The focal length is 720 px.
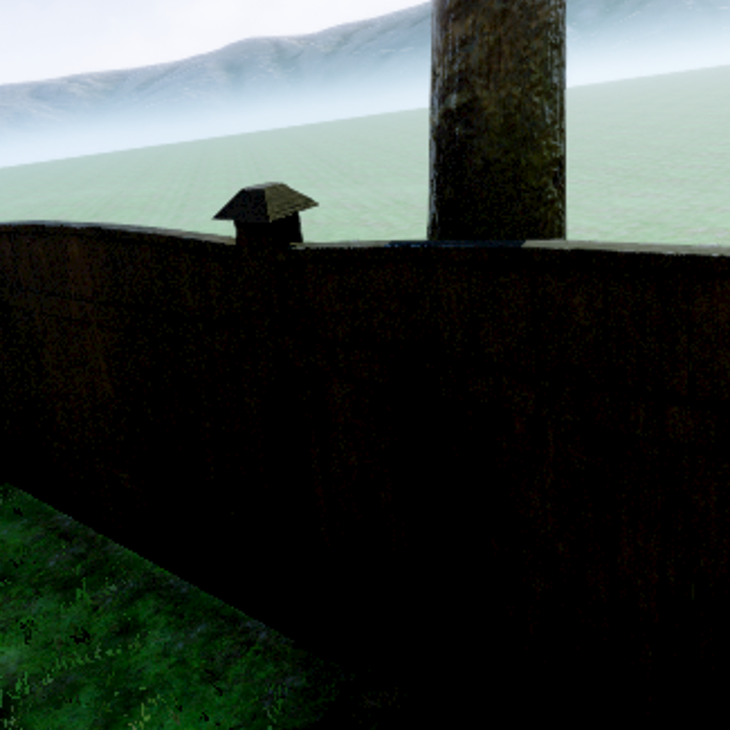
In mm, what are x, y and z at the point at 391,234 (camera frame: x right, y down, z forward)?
(406, -2329, 12362)

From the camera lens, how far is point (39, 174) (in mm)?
38633

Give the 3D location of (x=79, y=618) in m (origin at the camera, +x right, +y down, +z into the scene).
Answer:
(-1.58, 1.35, 4.00)

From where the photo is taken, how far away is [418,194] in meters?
16.7

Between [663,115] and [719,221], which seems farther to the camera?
[663,115]

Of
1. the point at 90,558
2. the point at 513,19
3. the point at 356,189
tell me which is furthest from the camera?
the point at 356,189

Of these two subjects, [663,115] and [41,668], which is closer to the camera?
[41,668]

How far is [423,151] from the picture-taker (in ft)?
85.4

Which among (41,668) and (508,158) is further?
(41,668)

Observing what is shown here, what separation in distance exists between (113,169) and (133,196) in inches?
579

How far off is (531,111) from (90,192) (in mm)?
25863

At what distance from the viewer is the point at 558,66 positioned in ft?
8.82

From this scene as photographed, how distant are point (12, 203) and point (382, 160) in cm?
1388

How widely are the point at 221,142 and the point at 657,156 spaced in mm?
32586

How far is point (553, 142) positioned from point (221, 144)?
4360 centimetres

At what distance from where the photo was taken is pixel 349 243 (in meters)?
2.75

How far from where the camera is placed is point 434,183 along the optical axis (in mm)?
2910

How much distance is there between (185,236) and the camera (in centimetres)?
320

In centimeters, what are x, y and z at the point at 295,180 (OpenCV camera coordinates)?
(-228, -604, 2238)

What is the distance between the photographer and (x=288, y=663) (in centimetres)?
369

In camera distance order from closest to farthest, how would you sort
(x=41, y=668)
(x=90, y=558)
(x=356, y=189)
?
1. (x=41, y=668)
2. (x=90, y=558)
3. (x=356, y=189)

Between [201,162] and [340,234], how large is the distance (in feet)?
74.1

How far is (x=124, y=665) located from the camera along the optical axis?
369 cm
